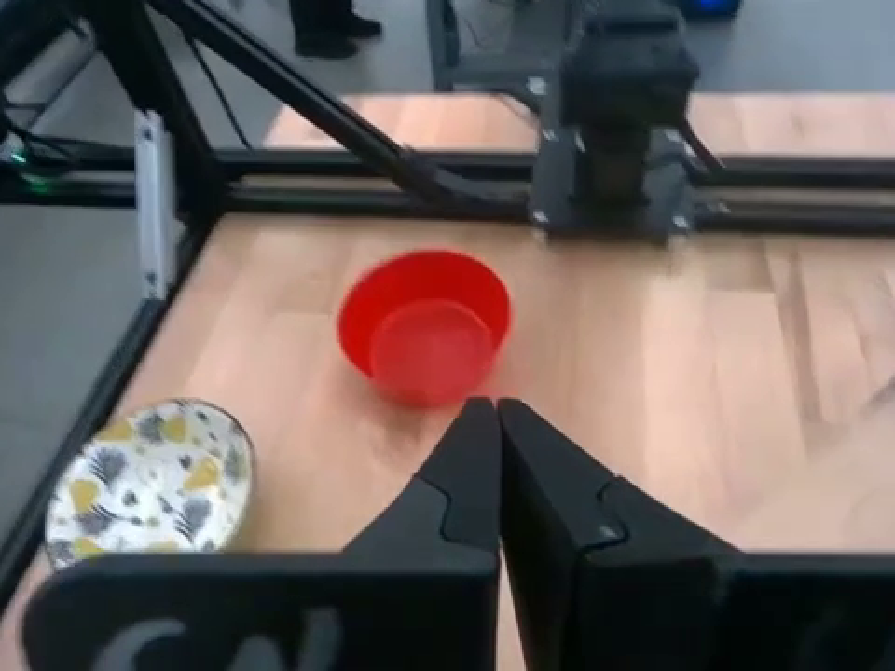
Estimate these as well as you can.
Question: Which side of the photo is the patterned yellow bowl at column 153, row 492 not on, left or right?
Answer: Right.

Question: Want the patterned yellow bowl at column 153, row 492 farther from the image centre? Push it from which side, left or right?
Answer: Right.

